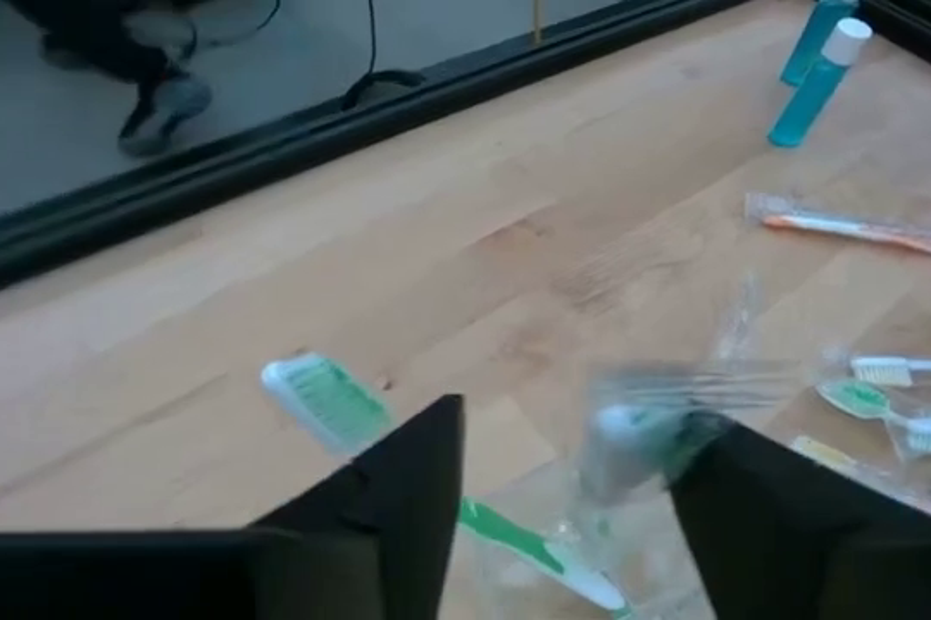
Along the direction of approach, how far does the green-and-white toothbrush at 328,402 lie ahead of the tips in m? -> 0.019 metres
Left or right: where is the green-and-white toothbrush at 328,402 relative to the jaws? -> Left
